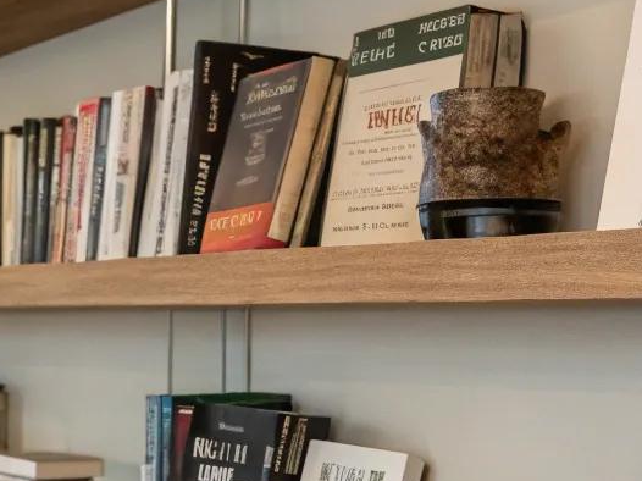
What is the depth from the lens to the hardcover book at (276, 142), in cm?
146.1
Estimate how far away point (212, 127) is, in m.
1.564
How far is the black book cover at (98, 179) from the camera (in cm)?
178.8
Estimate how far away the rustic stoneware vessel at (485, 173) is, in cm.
119.1
